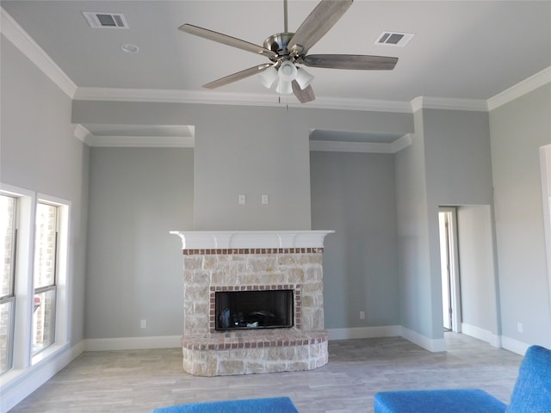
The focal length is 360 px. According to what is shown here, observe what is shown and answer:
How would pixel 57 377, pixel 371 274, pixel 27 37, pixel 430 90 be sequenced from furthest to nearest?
pixel 371 274 → pixel 430 90 → pixel 57 377 → pixel 27 37

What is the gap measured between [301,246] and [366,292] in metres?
1.71

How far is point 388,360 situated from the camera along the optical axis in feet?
14.6

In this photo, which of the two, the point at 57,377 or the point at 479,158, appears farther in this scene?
the point at 479,158

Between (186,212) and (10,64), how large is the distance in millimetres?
2757

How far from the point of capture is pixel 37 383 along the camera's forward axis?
12.0 feet

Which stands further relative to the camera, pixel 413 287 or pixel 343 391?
pixel 413 287

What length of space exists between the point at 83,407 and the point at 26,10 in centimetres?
347

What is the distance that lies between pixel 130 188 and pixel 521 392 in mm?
5024

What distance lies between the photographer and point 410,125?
5180mm

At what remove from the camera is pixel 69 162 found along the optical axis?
4.49 metres

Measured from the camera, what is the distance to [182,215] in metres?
5.34

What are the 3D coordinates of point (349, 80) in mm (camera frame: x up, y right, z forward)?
(1538, 898, 4352)

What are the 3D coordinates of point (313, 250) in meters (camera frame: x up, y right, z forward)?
(-0.58, 0.50, 4.64)

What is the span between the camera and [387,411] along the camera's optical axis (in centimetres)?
222

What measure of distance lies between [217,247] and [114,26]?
2.57 m

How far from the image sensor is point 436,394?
2.40 m

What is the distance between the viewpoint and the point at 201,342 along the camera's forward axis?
4008 mm

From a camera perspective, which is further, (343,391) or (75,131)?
(75,131)

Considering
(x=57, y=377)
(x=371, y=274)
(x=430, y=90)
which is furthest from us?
(x=371, y=274)

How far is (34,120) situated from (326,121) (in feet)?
11.3

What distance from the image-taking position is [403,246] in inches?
220

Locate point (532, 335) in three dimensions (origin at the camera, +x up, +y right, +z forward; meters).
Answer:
(-1.59, 3.18, 4.41)
